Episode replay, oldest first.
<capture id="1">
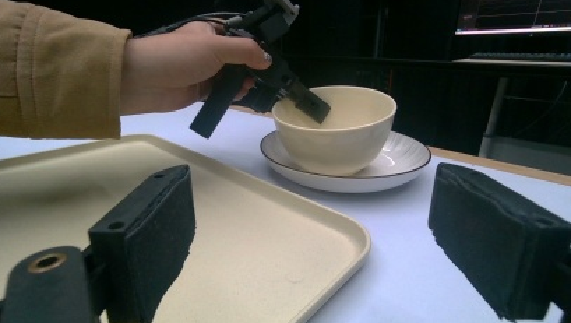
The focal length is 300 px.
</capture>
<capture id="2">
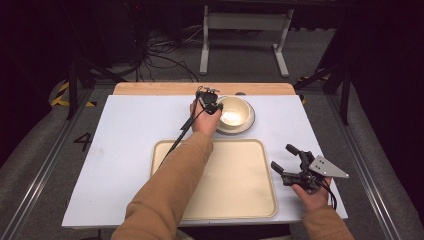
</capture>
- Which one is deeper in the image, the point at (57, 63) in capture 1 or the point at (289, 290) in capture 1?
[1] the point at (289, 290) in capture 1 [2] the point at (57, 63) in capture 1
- [2]
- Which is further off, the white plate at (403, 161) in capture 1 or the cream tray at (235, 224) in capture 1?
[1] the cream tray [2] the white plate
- [2]
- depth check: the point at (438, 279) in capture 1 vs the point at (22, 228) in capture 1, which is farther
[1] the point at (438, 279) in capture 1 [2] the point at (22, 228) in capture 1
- [2]
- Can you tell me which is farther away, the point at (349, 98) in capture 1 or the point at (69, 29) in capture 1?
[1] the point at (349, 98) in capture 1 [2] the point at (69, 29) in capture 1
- [1]
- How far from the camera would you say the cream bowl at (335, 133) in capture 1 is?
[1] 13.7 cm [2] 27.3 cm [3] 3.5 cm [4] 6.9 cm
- [2]
